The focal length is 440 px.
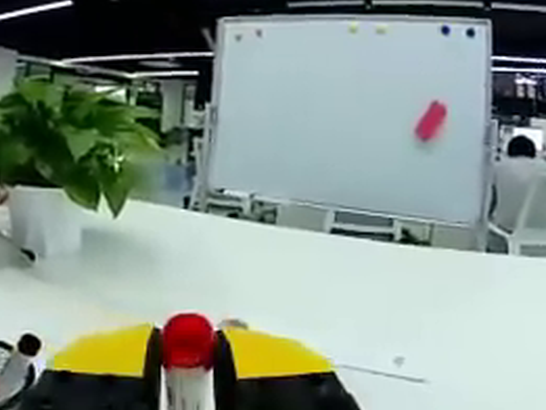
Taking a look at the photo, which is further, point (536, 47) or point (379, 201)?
point (536, 47)

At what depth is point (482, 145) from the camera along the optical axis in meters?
1.216

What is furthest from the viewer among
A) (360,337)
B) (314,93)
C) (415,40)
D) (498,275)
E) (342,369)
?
(314,93)

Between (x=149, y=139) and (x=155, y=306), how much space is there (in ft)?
1.151

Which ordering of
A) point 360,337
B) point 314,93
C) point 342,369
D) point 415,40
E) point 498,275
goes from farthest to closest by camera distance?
point 314,93 > point 415,40 > point 498,275 > point 360,337 > point 342,369

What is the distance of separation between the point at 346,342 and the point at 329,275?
0.893ft

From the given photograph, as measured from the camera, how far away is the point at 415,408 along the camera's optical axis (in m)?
0.405

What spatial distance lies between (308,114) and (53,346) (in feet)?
3.641

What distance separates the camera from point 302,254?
3.124 ft

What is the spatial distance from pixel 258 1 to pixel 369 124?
3.883 metres

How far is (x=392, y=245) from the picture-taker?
105.0 cm

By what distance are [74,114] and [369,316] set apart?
23.26 inches

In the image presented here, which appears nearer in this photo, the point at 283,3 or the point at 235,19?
the point at 235,19

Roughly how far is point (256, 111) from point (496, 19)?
14.423 ft

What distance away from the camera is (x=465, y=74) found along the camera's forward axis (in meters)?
1.204

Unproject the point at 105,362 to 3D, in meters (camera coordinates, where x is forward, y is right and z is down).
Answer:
(0.089, -0.035, 0.037)

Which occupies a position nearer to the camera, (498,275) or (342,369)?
(342,369)

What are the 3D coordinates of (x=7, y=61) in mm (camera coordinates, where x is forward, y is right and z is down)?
(4256, -3060, -1622)

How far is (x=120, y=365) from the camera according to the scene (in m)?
0.090

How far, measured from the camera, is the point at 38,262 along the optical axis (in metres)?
0.699

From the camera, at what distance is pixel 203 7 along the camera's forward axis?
179.14 inches

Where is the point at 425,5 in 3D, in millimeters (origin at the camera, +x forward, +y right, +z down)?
(4379, 1811, -2099)

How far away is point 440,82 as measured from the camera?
4.051 feet
